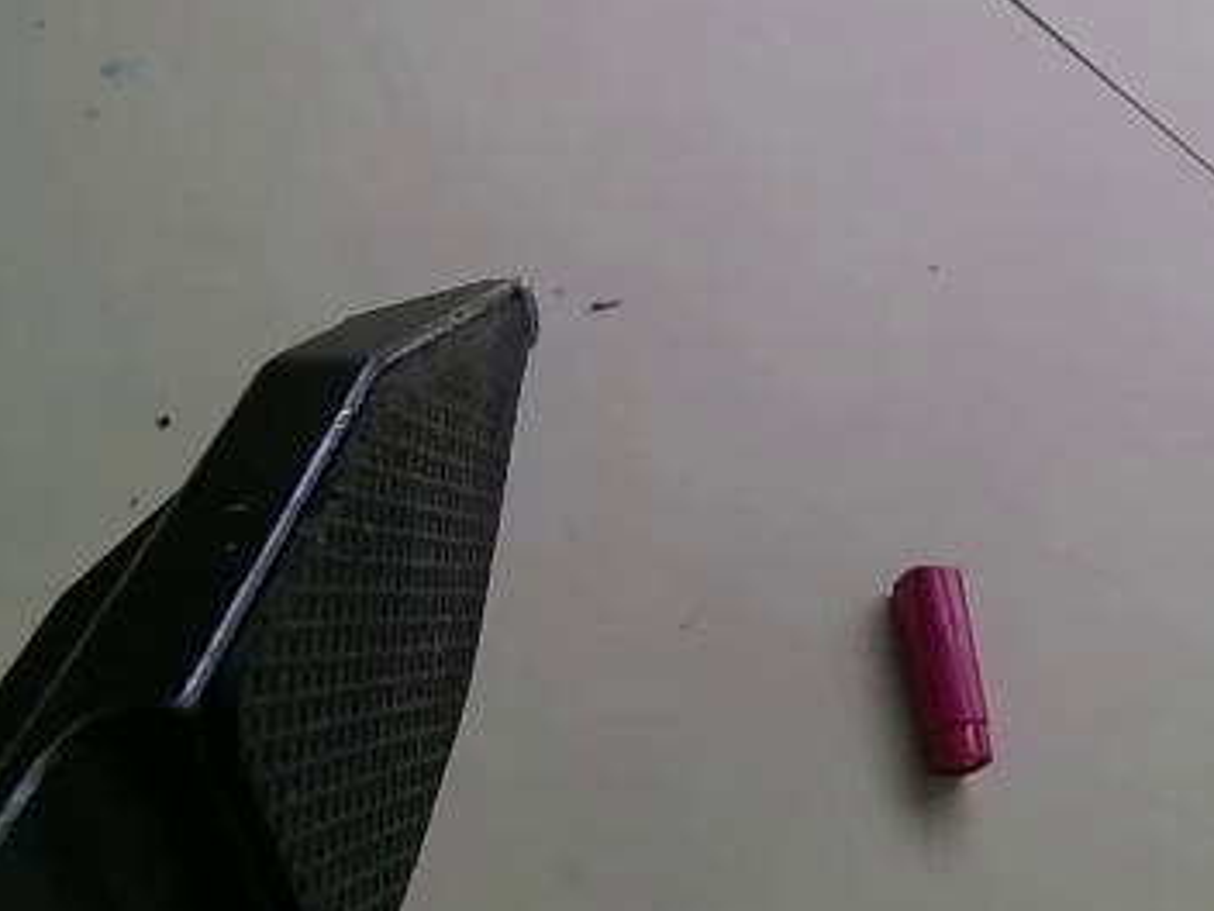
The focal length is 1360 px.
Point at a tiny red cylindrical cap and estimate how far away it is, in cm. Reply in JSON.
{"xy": [943, 664], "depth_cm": 20.9}
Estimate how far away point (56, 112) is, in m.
0.222
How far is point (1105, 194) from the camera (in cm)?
32.2
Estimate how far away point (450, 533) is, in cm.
8.7
